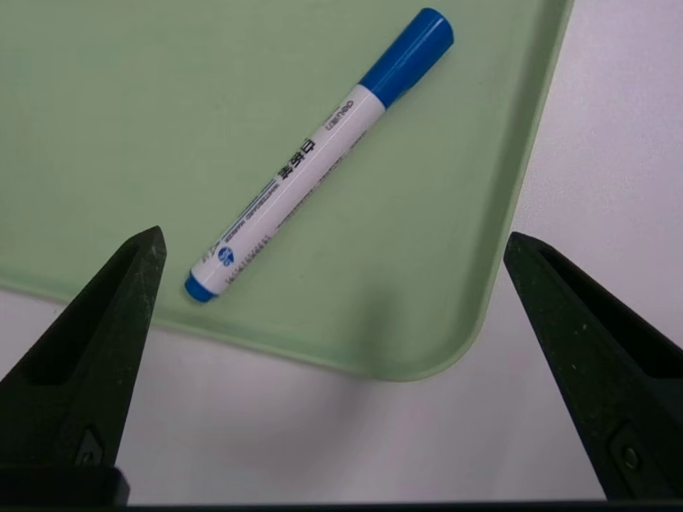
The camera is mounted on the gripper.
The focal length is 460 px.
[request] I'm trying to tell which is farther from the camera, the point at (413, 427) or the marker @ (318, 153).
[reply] the point at (413, 427)
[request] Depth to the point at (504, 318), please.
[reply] ~20.2 centimetres
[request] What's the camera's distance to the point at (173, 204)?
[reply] ~19.2 centimetres
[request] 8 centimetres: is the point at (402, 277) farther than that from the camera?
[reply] yes
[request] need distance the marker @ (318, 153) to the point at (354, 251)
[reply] ~4.4 centimetres
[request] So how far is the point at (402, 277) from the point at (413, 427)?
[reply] ~6.7 centimetres
